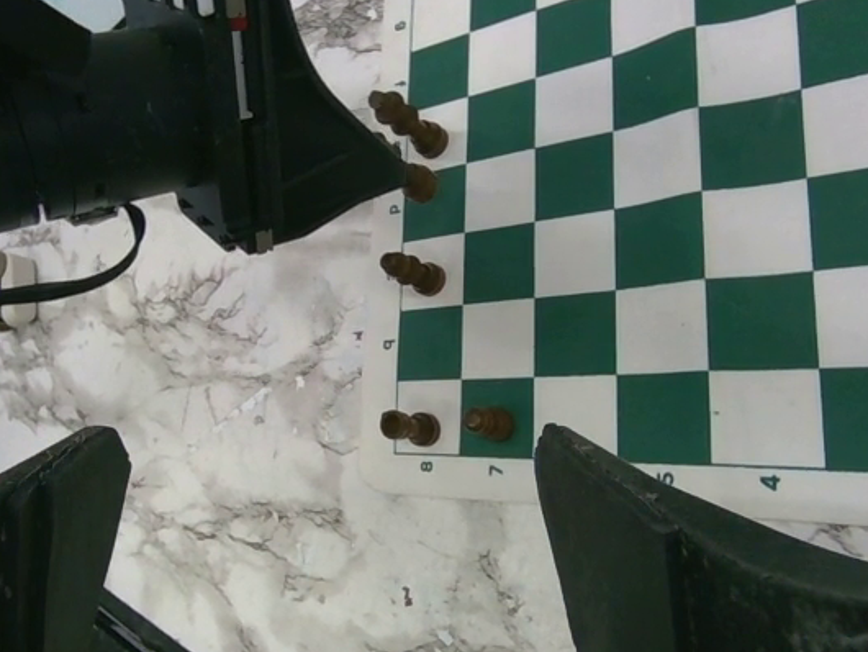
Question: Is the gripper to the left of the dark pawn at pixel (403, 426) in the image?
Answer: Yes

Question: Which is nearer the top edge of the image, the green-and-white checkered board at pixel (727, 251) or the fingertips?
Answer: The green-and-white checkered board at pixel (727, 251)

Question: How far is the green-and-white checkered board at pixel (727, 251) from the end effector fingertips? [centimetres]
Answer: 21.4cm

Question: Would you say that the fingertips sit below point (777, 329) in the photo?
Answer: Yes

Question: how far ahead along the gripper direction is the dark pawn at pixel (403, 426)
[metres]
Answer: 0.104m

